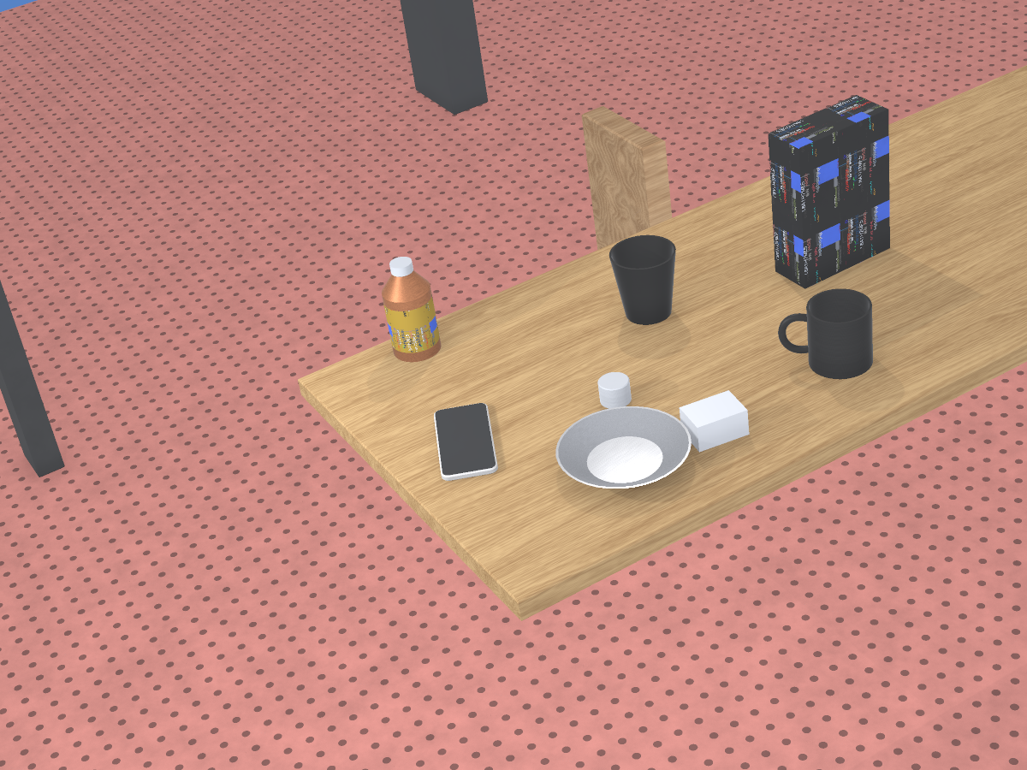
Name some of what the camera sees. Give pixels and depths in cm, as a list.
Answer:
- block [715, 420]: 210.8 cm
- mug [835, 334]: 216.9 cm

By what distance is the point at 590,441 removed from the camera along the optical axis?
2.154 m

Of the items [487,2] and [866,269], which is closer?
[866,269]

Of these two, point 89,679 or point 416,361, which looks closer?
point 416,361

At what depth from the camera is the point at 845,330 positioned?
2165 millimetres

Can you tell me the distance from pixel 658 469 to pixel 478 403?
0.279 m

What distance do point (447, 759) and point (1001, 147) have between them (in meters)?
1.375

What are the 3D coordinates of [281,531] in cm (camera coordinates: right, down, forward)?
(-47.8, 30.3, 361.5)

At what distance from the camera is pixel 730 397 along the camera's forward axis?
2143mm

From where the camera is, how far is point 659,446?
213.4cm

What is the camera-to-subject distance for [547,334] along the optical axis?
93.72 inches

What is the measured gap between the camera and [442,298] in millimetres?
4291

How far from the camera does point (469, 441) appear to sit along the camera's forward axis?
7.178ft

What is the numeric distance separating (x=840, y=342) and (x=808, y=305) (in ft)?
0.210

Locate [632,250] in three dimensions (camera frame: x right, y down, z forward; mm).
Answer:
(162, -183, 2379)

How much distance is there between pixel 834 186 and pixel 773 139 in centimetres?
10.8

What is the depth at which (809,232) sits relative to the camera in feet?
7.689

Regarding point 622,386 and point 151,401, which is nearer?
point 622,386
